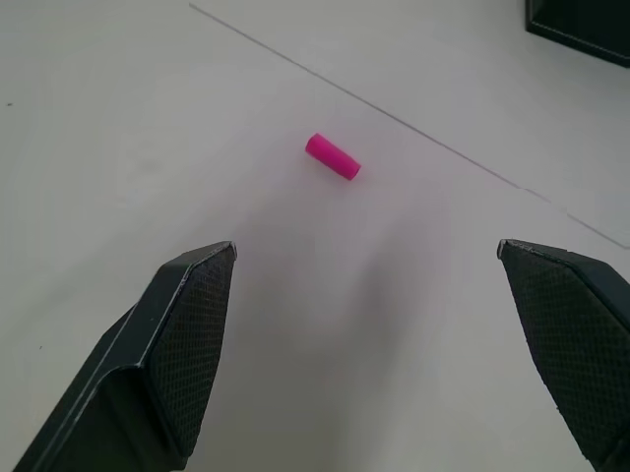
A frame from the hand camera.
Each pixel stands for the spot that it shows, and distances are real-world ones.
The point at (x=568, y=363) lies at a distance from the point at (x=317, y=298) of about 5 inches.
The cap at (x=333, y=156) lies at a distance from the point at (x=359, y=245) of about 2 inches.
The point at (x=191, y=324) lies at a distance from the point at (x=277, y=46) of about 10 inches.
The point at (x=293, y=189) lies at a distance from the point at (x=339, y=419) of about 5 inches.
Ranking the cap at (x=333, y=156) and the point at (x=568, y=363) by depth, the farther comes out as the cap at (x=333, y=156).
The distance between the lens and the point at (x=339, y=419) is 6 inches.
The point at (x=359, y=245) has a depth from the camera of 8 inches.
